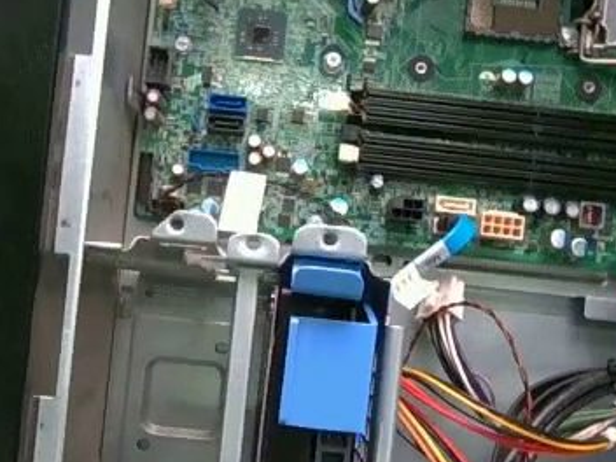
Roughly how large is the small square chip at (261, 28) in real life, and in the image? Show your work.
Actual span ≈ 2.2 cm
Edges: (258, 60), (263, 10)
Apparent span = sqrt((263 - 258)^2 + (60 - 10)^2) = 50 px
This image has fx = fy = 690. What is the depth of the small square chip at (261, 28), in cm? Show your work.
Depth = focal length * actual span / apparent span = 690 * 2.2 / 50 = 30.4 cm
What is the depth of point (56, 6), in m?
0.148
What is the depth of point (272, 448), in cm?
16.9
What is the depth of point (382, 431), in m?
0.174
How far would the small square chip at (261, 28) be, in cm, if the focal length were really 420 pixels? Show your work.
Depth = focal length * actual span / apparent span = 420 * 2.2 / 50 = 18.5 cm
